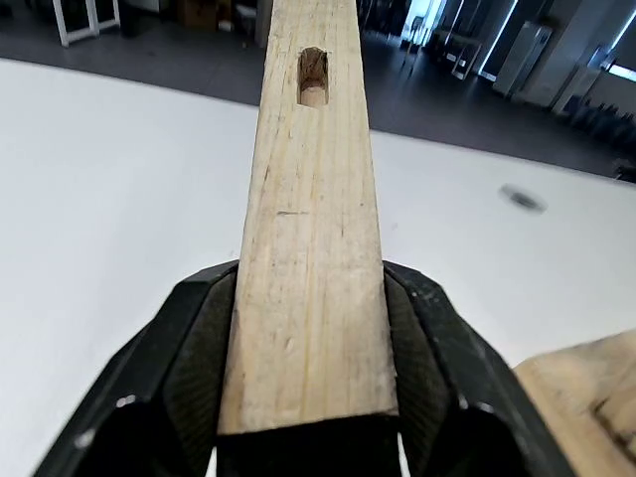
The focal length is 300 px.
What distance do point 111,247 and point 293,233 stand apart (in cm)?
15.7

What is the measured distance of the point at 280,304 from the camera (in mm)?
78

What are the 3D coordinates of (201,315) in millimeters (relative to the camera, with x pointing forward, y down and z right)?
(64, 13, -25)

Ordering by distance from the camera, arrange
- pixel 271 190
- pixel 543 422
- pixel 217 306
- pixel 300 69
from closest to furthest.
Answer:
pixel 543 422 → pixel 217 306 → pixel 271 190 → pixel 300 69

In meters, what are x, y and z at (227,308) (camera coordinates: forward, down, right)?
(0.077, 0.014, -0.023)

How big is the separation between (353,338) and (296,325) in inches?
0.57

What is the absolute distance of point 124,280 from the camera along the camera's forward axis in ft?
0.569

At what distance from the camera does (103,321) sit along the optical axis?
0.153 metres

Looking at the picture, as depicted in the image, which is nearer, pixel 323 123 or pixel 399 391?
pixel 399 391

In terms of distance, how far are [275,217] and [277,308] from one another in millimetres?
29

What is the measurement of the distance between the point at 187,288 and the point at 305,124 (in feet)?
0.239

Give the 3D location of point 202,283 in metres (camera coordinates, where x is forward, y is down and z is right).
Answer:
(0.072, 0.007, -0.028)

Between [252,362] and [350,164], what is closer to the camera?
[252,362]

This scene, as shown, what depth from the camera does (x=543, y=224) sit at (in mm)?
368

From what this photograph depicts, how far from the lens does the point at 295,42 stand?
129 mm

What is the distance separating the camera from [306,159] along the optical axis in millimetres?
103

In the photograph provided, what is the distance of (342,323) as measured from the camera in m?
0.076

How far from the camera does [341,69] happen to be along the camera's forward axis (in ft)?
0.402

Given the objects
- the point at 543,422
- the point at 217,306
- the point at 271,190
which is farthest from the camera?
the point at 271,190

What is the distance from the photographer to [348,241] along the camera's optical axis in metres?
0.088

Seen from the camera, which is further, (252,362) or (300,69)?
(300,69)

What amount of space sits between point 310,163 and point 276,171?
0.039ft

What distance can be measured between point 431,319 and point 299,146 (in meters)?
0.074
